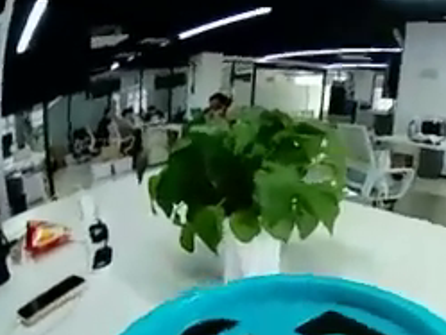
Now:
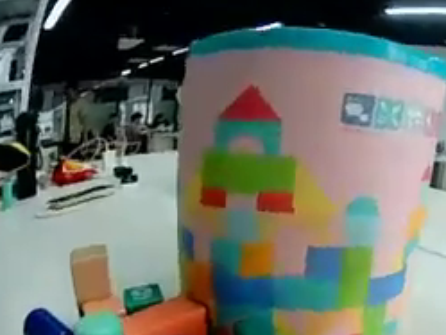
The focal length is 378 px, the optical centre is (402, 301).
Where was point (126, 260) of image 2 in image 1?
out of view
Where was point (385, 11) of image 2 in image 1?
out of view
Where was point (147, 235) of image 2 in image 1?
out of view
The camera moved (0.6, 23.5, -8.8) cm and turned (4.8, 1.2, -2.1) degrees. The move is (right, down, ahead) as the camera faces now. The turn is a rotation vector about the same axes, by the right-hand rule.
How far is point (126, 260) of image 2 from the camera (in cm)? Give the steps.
Match in image 1: out of view, so can't triangulate
Depth by eye ≈ 33.0 cm
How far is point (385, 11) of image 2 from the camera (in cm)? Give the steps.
Match in image 1: out of view, so can't triangulate
Depth by eye ≈ 352.2 cm
